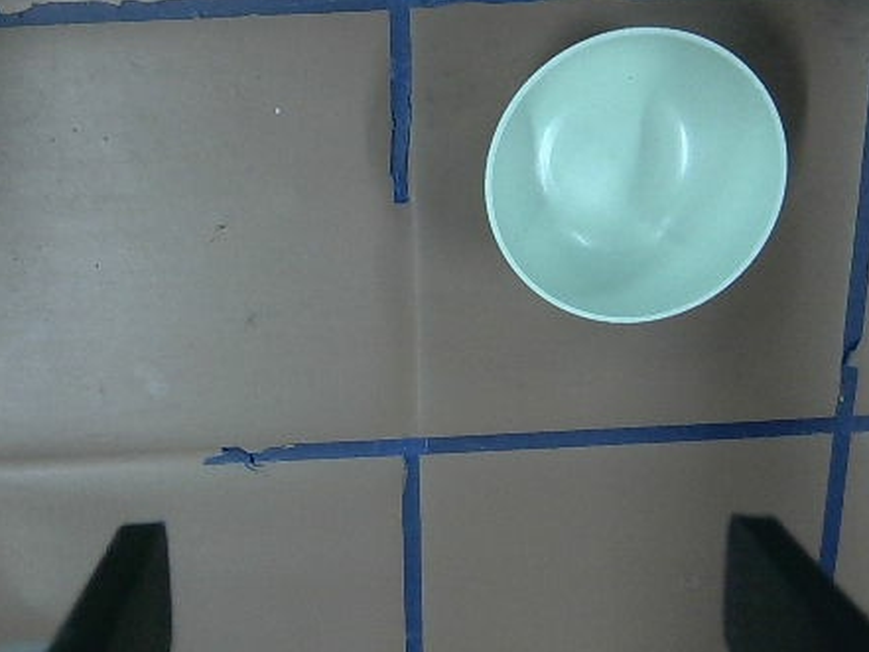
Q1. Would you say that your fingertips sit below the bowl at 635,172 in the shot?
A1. yes

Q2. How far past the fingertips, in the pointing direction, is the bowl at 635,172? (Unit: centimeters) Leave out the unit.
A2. 30

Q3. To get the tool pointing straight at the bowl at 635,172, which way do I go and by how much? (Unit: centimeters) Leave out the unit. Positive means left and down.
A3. [-12, -5]

